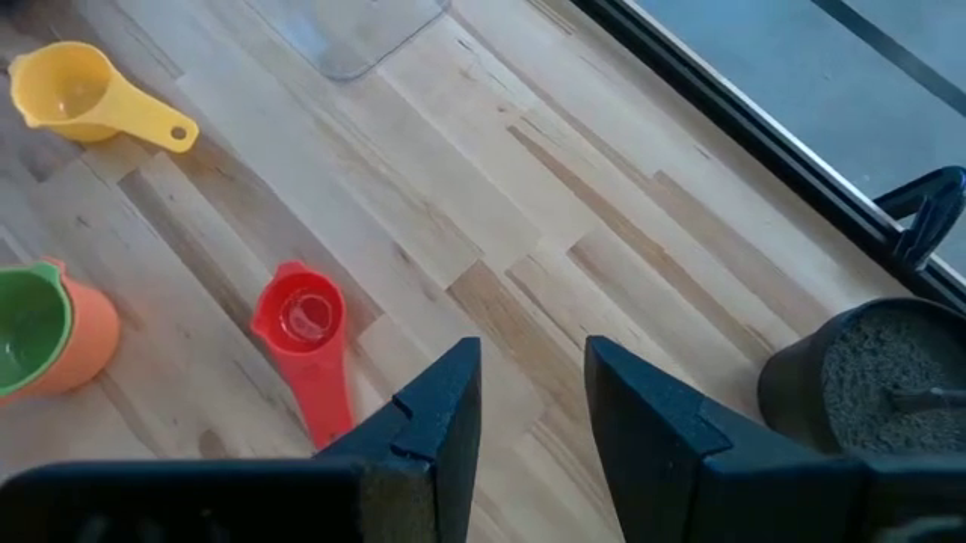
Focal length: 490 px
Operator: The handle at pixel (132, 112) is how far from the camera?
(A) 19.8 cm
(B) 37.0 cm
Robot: B
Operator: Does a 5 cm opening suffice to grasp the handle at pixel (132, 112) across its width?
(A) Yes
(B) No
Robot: A
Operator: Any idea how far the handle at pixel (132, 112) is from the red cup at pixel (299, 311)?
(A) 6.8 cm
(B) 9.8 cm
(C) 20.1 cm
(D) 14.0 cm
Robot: C
